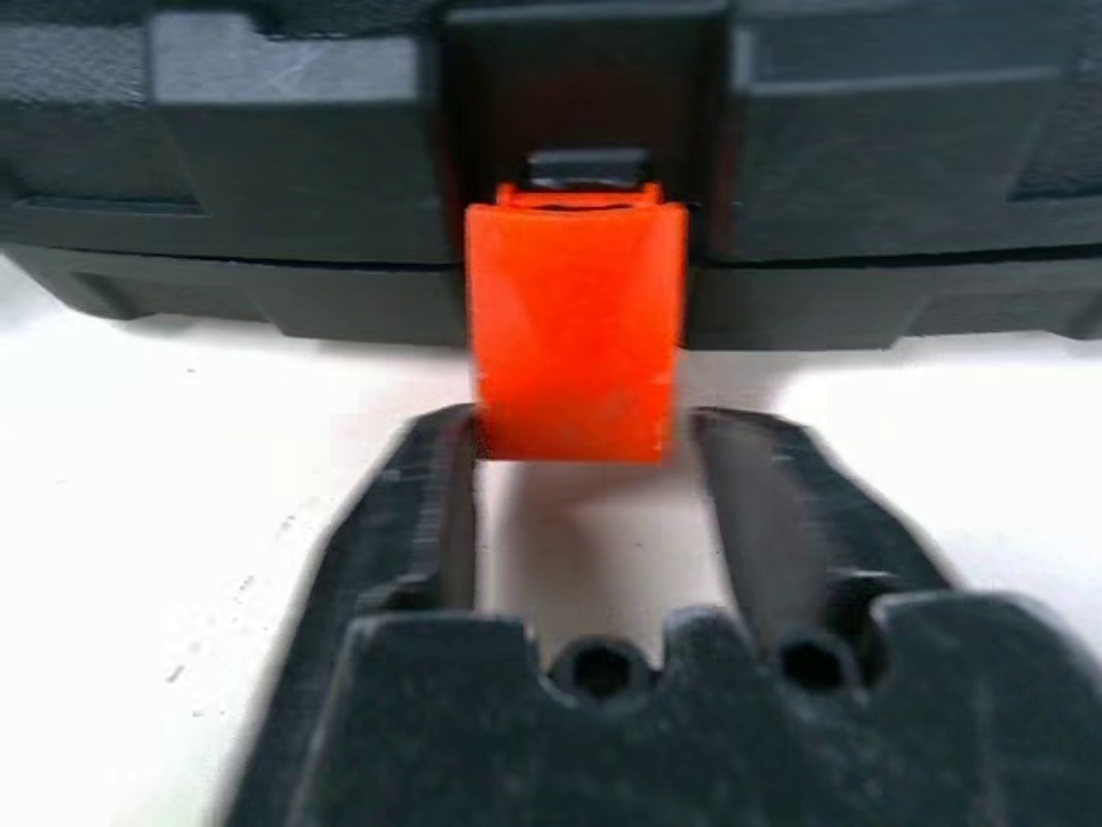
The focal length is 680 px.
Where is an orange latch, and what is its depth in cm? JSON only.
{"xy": [575, 274], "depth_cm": 8.8}
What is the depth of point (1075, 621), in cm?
10.1
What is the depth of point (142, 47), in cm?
8.3
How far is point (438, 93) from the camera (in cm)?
7.8
